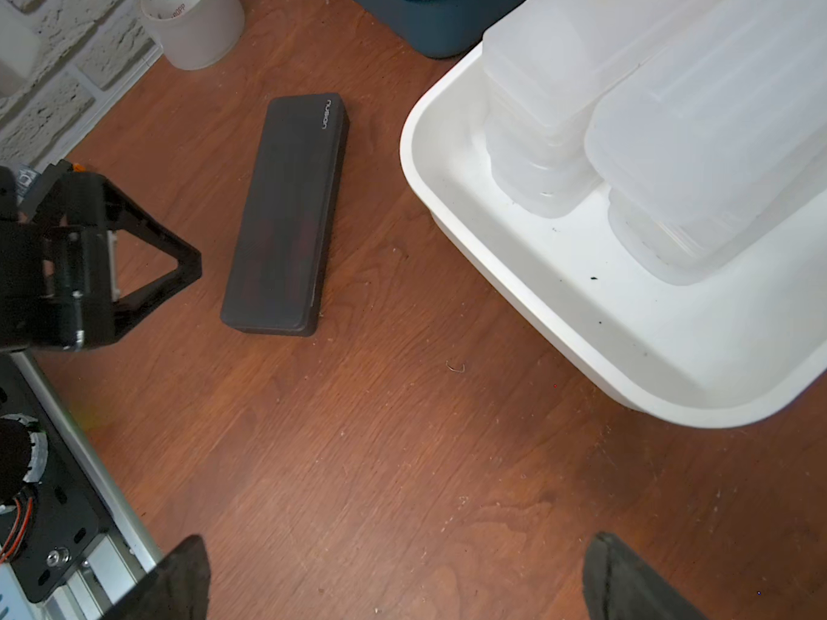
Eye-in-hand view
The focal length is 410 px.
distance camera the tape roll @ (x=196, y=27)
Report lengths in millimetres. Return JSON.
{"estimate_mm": 395}
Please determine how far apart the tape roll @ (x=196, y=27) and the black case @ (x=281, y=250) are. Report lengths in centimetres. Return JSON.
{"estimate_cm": 24.8}
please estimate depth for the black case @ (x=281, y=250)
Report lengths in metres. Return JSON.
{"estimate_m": 0.324}
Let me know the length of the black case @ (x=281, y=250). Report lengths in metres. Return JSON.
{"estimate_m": 0.198}
